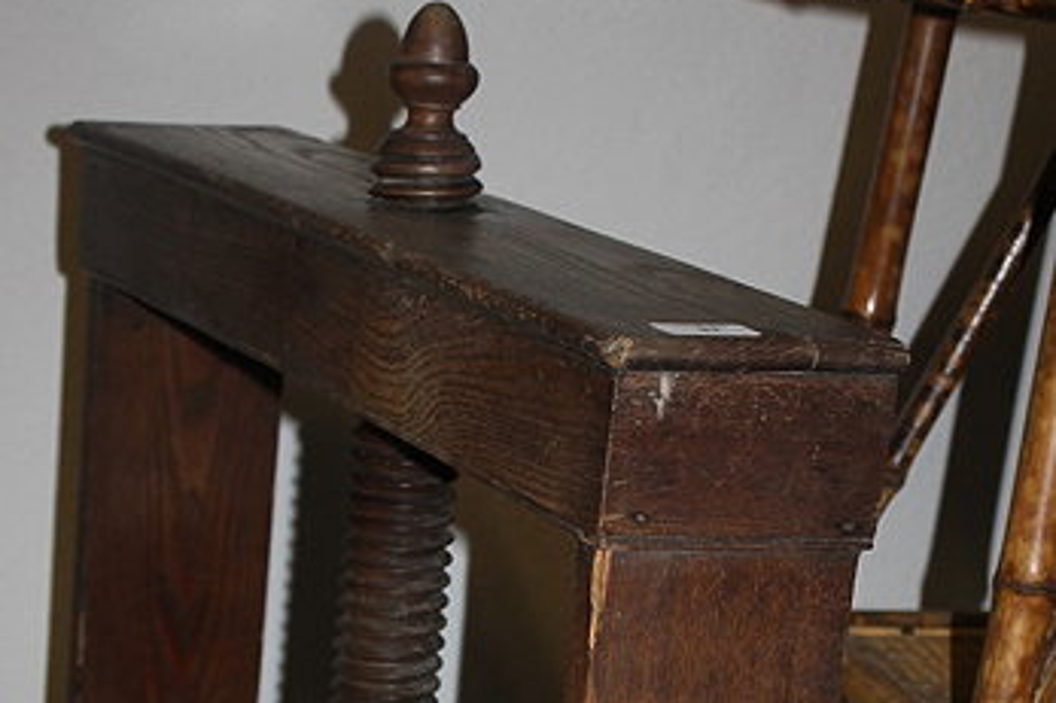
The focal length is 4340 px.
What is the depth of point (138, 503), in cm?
191.7
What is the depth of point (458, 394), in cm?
147.7
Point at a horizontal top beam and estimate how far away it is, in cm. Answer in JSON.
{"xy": [479, 327], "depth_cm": 145.8}
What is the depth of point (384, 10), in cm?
199.2
